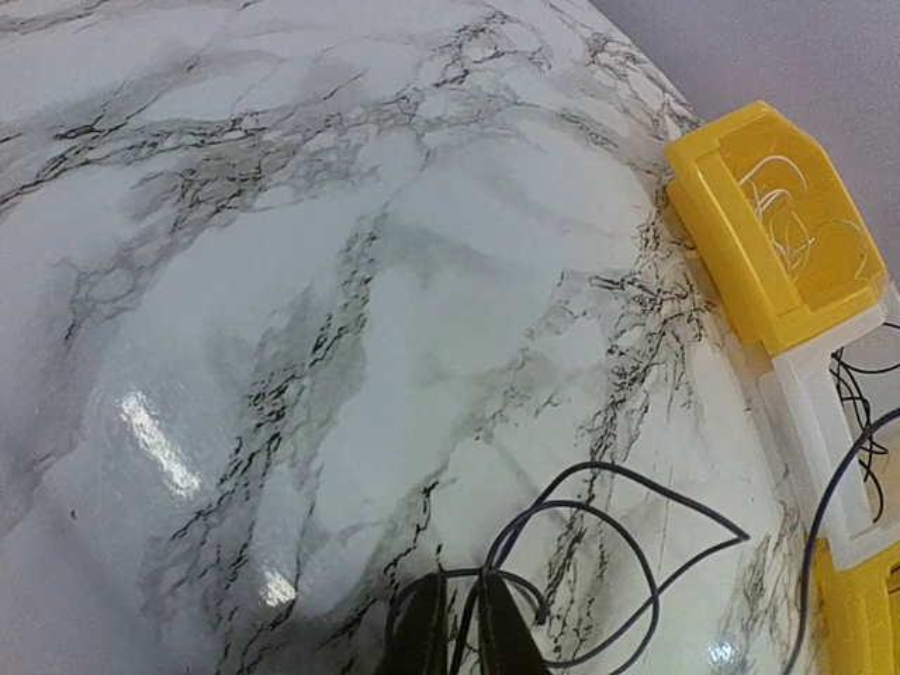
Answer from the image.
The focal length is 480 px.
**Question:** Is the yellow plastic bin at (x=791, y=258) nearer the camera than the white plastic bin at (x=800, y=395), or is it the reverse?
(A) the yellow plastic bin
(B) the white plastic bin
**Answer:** (B) the white plastic bin

